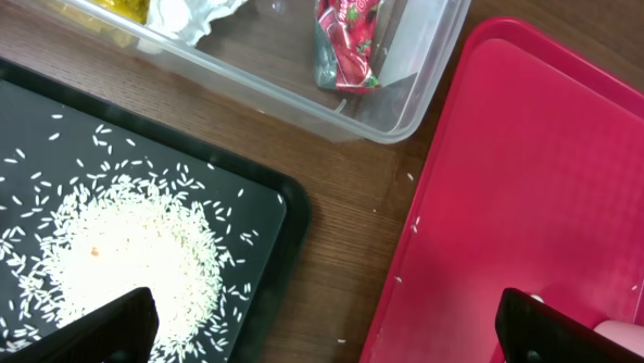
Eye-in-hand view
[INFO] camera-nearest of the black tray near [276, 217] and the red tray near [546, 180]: The black tray.
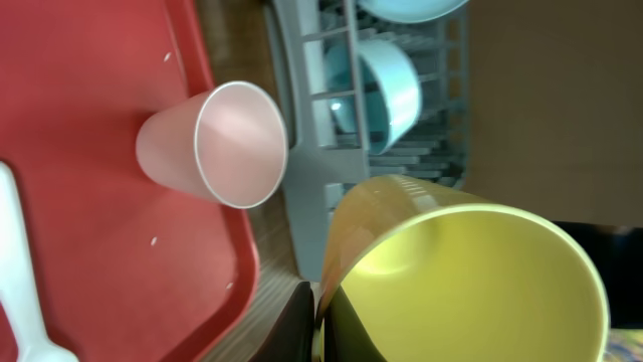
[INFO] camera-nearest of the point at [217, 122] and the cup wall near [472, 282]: The cup wall near [472, 282].
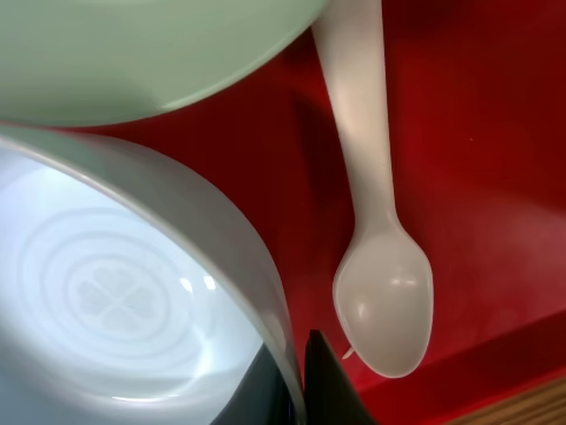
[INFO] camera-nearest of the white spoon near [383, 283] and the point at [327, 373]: The point at [327, 373].
